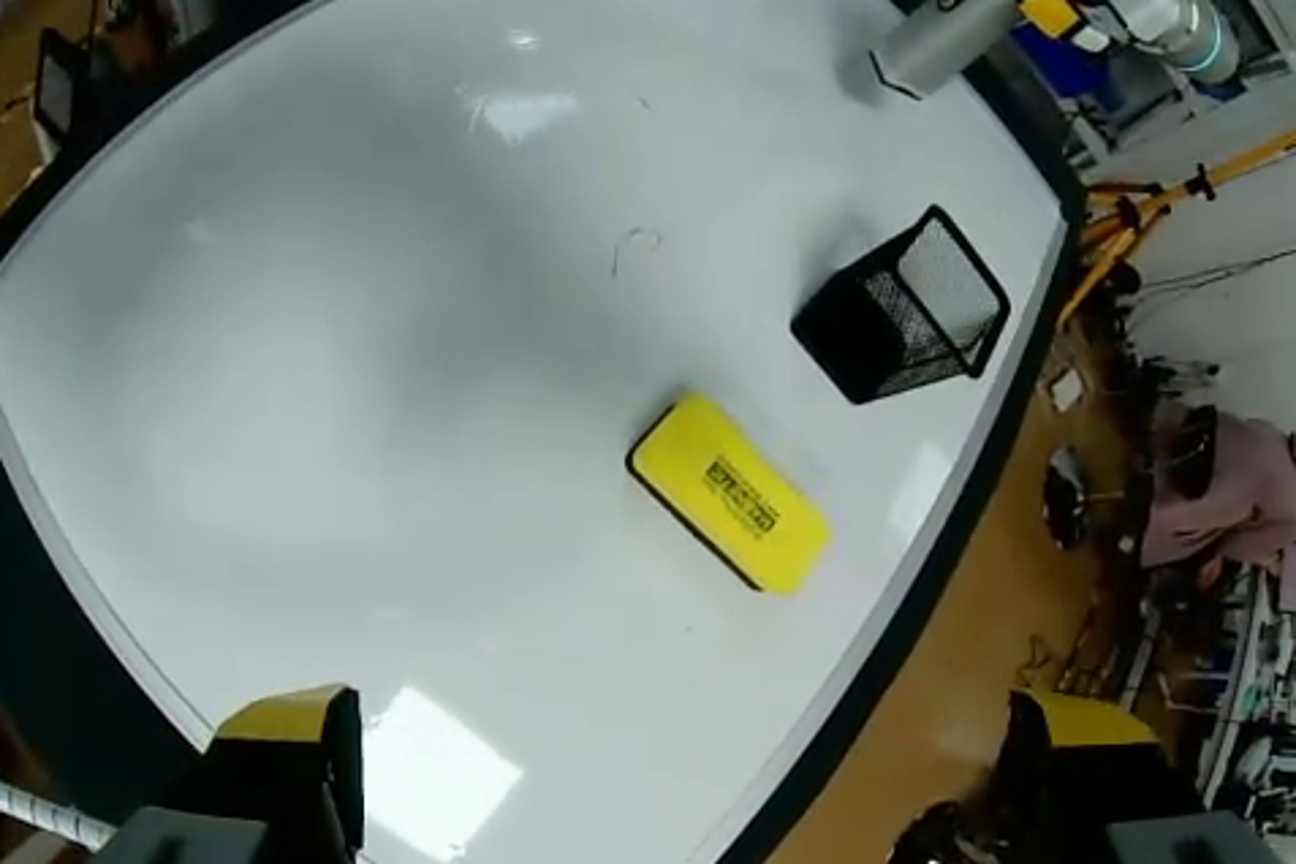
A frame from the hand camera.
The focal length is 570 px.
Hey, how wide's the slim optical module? This photo doesn't show any slim optical module.
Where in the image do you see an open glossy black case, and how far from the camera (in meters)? This image doesn't seem to have an open glossy black case in it.
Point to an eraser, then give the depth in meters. x=732, y=495, 0.283 metres
